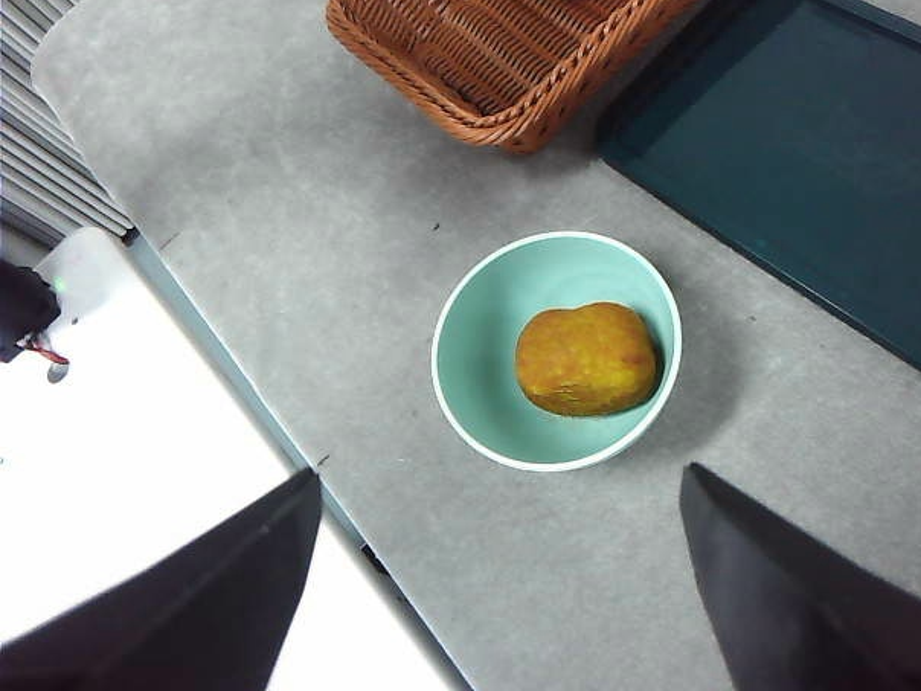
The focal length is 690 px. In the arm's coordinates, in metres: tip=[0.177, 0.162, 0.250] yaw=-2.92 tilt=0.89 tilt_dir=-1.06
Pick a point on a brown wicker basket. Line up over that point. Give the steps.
Brown wicker basket: at (499, 54)
Spot straight below the gripper: (661, 602)
Gap right in the image ≈ -0.072 m
Gap up in the image ≈ 0.341 m
Image right, in the arm's axes = (cos(yaw), sin(yaw)) = (cos(-2.92), sin(-2.92)) = (-0.976, -0.220)
Image up, in the arm's axes = (-sin(yaw), cos(yaw)) = (0.220, -0.976)
Move = gap right × image right + gap up × image up = -0.072 × (-0.976, -0.220) + 0.341 × (0.220, -0.976) = (0.145, -0.317) m
Goal = tip + move = (0.177, 0.162) + (0.145, -0.317) = (0.322, -0.155) m
Length of the move = √(0.145² + (-0.317)²) = 0.349 m
Lined up before the move (within 0.02 m)? 0.349 ≥ 0.02, so no
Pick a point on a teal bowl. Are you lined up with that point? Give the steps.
Teal bowl: at (540, 272)
Spot straight below the gripper: (661, 602)
Gap right in the image ≈ -0.043 m
Gap up in the image ≈ 0.160 m
Image right, in the arm's axes = (cos(yaw), sin(yaw)) = (cos(-2.92), sin(-2.92)) = (-0.976, -0.220)
Image up, in the arm's axes = (-sin(yaw), cos(yaw)) = (0.220, -0.976)
Move = gap right × image right + gap up × image up = -0.043 × (-0.976, -0.220) + 0.160 × (0.220, -0.976) = (0.077, -0.147) m
Goal = tip + move = (0.177, 0.162) + (0.077, -0.147) = (0.254, 0.015) m
Length of the move = √(0.077² + (-0.147)²) = 0.166 m
Lined up (within 0.02 m)? 0.166 ≥ 0.02, so no
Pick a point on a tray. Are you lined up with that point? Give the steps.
Tray: at (801, 122)
Spot straight below the gripper: (661, 602)
Gap right in the image ≈ 0.101 m
Gap up in the image ≈ 0.245 m
Image right, in the arm's axes = (cos(yaw), sin(yaw)) = (cos(-2.92), sin(-2.92)) = (-0.976, -0.220)
Image up, in the arm's axes = (-sin(yaw), cos(yaw)) = (0.220, -0.976)
Move = gap right × image right + gap up × image up = 0.101 × (-0.976, -0.220) + 0.245 × (0.220, -0.976) = (-0.045, -0.261) m
Goal = tip + move = (0.177, 0.162) + (-0.045, -0.261) = (0.132, -0.099) m
Length of the move = √((-0.045)² + (-0.261)²) = 0.265 m
Lined up (within 0.02 m)? 0.265 ≥ 0.02, so no
